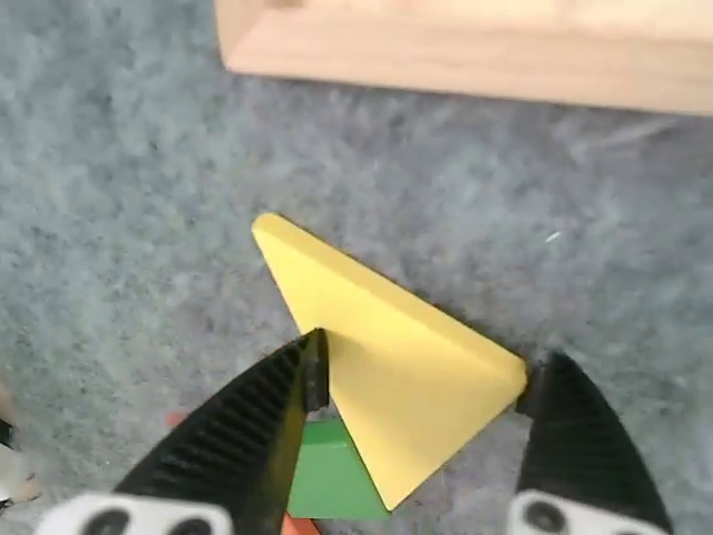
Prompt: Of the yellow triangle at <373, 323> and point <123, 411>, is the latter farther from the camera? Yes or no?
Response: yes

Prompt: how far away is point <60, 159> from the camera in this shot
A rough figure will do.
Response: 12 cm

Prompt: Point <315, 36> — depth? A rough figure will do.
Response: 9 cm

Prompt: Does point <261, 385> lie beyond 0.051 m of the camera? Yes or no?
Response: yes

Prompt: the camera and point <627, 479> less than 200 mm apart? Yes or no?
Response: yes

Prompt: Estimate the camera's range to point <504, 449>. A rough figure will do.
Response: 15 cm

